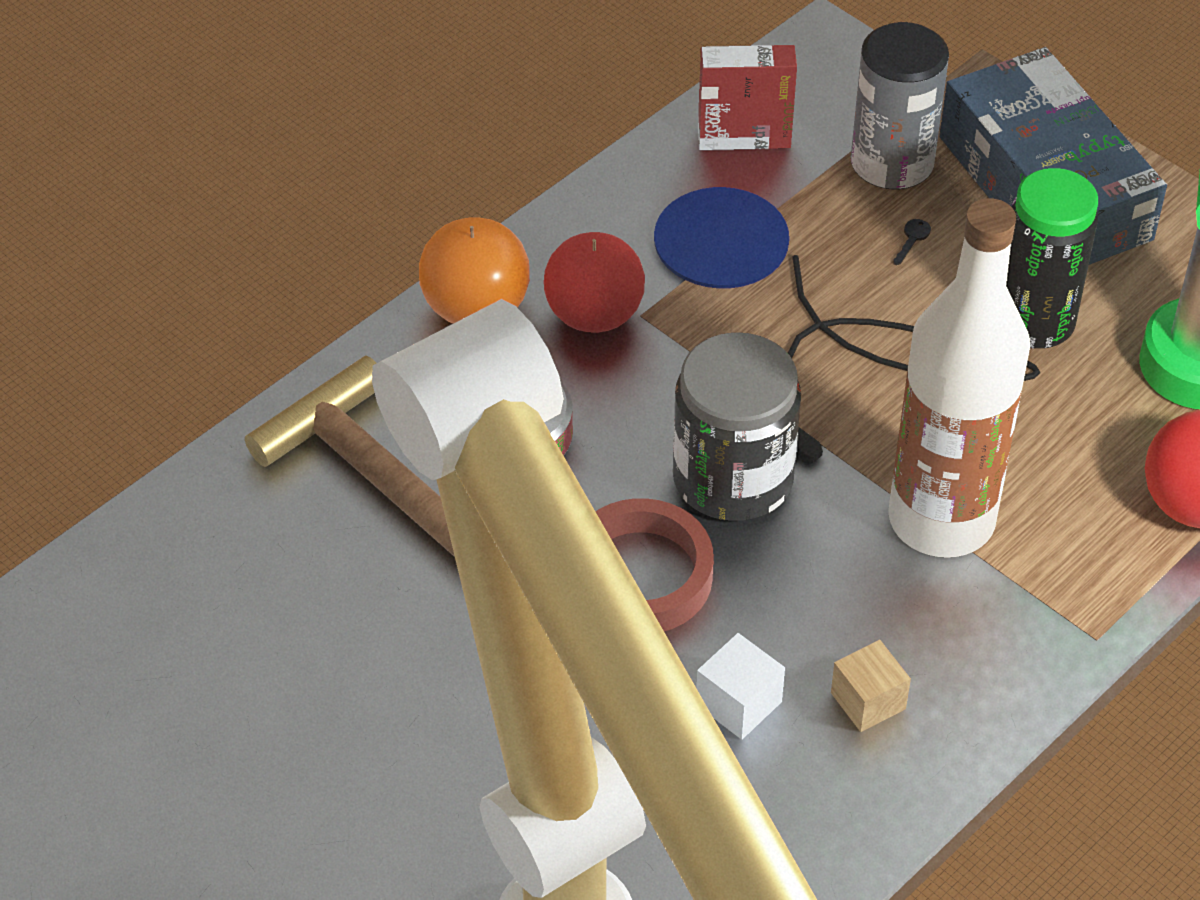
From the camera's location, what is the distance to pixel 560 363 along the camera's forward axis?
190.7 cm

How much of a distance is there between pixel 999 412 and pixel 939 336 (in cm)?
7.3

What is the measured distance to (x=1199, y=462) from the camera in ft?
5.753

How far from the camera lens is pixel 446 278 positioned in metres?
1.877

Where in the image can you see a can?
(899,105)

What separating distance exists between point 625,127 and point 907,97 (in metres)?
1.376

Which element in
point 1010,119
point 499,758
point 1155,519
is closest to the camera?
point 499,758

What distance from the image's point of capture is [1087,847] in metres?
2.625

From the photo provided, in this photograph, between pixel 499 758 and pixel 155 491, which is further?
pixel 155 491

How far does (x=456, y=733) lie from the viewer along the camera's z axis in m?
1.703

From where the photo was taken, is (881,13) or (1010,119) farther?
(881,13)

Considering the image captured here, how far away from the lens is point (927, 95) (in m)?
1.941

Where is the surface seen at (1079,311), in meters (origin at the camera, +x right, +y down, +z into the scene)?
(0.361, -0.104, 1.937)

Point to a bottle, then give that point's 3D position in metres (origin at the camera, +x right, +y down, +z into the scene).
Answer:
[961, 398], at (0.233, -0.033, 1.660)

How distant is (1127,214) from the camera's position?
6.363 feet

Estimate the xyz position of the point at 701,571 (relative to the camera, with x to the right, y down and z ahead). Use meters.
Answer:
(0.069, 0.083, 1.756)

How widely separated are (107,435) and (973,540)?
1.451 metres

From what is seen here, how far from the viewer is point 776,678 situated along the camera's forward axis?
1.685 meters

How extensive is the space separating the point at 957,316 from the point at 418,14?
6.304ft
